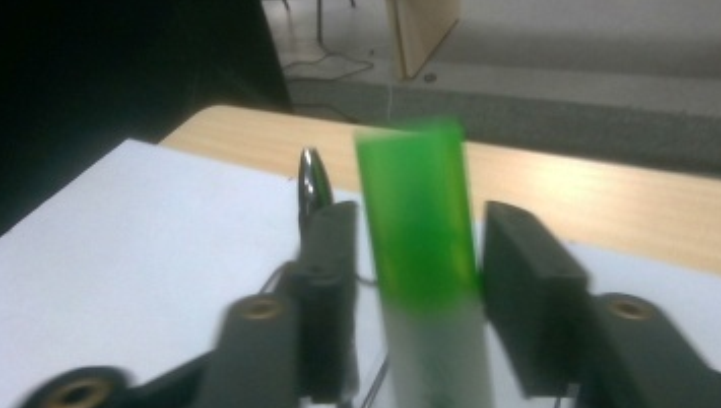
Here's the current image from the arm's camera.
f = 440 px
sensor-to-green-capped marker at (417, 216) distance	0.3 ft
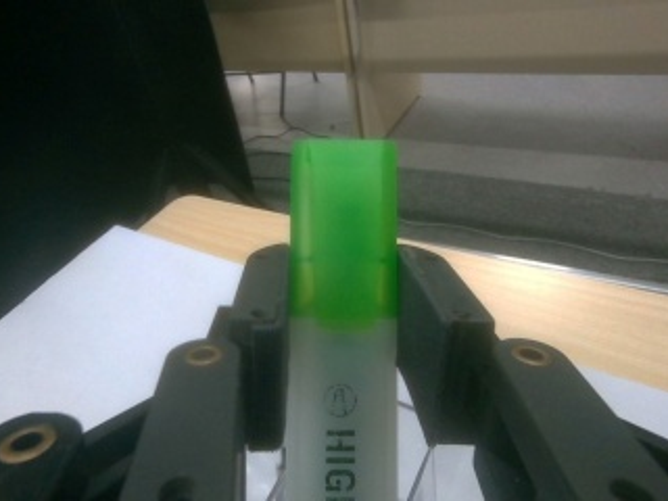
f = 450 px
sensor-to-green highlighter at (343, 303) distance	0.3 ft
